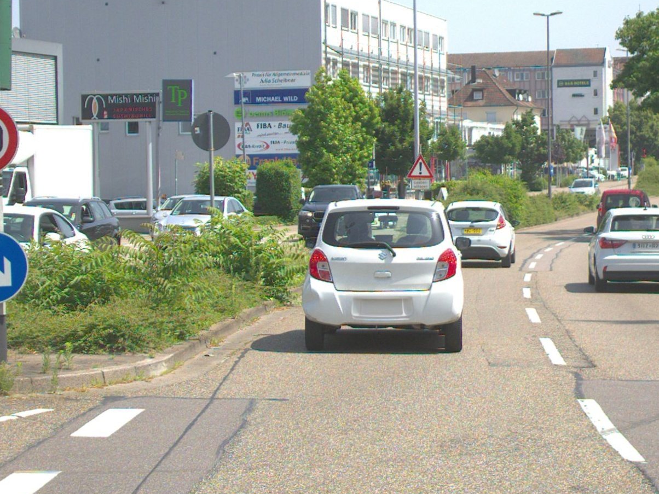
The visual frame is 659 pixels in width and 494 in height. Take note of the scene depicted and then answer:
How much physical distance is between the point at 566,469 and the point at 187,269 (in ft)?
26.7

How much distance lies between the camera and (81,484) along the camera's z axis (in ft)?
33.4

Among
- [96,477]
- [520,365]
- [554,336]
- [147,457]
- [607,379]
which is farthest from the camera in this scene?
[554,336]

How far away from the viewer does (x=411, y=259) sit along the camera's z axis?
18033mm

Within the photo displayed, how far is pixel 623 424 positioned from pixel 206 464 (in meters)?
3.51

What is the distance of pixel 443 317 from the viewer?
1796 cm

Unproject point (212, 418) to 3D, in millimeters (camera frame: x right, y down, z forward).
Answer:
(-829, 1205, 13272)

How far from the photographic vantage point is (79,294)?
18.6 meters

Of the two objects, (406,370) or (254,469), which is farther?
(406,370)

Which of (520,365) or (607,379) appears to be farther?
(520,365)

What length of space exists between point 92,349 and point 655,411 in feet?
17.7

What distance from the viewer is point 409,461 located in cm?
1120

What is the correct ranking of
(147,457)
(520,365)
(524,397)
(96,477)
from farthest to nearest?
1. (520,365)
2. (524,397)
3. (147,457)
4. (96,477)

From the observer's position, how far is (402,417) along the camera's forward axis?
44.3ft

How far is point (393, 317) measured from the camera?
17823 mm

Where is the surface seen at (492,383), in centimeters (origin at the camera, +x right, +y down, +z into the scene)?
(138, 115, 1586)

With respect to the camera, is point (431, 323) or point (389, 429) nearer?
point (389, 429)

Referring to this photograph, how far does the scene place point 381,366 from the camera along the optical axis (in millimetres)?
17417

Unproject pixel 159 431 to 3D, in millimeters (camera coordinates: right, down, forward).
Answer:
(-1134, 1219, 12515)

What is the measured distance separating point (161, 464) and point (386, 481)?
1.40 metres

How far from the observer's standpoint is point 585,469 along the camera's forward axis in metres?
10.9

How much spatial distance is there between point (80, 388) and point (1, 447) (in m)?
3.33

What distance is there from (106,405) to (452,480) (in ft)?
13.9
